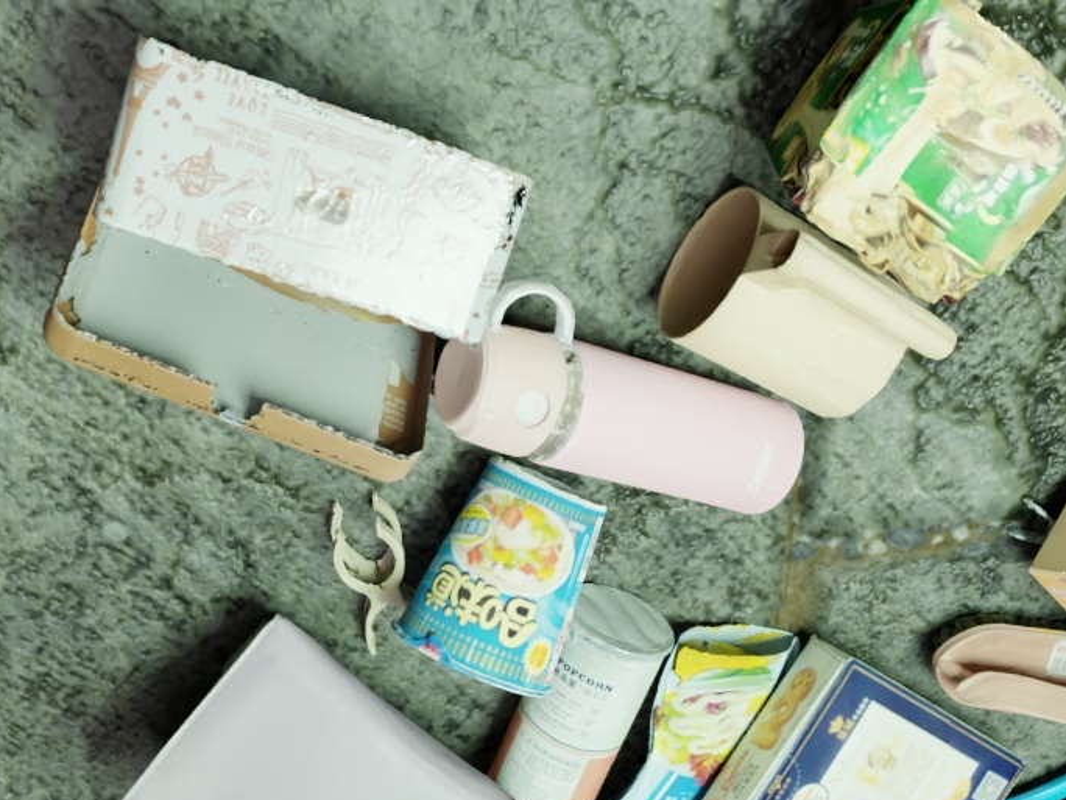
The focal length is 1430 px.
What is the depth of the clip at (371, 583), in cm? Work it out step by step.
Opposite edges: (374, 492), (371, 655)
True span across the line of sight ≈ 9.3 cm
Span in pixels = sqrt((374 - 371)^2 + (655 - 492)^2) = 163 px
Depth = focal length * true span / span in pixels = 1430 * 9.3 / 163 = 81.6 cm
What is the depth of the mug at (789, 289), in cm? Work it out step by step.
Opposite edges: (713, 202), (947, 356)
True span across the line of sight ≈ 14.0 cm
Span in pixels = sqrt((947 - 713)^2 + (356 - 202)^2) = 280 px
Depth = focal length * true span / span in pixels = 1430 * 14.0 / 280 = 71.5 cm
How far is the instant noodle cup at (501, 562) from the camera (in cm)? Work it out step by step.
Opposite edges: (555, 482), (461, 674)
True span across the line of sight ≈ 11.7 cm
Span in pixels = sqrt((555 - 461)^2 + (674 - 482)^2) = 214 px
Depth = focal length * true span / span in pixels = 1430 * 11.7 / 214 = 78.2 cm
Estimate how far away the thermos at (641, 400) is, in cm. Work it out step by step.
Opposite edges: (451, 340), (776, 505)
True span across the line of sight ≈ 18.8 cm
Span in pixels = sqrt((776 - 451)^2 + (505 - 340)^2) = 364 px
Depth = focal length * true span / span in pixels = 1430 * 18.8 / 364 = 73.9 cm
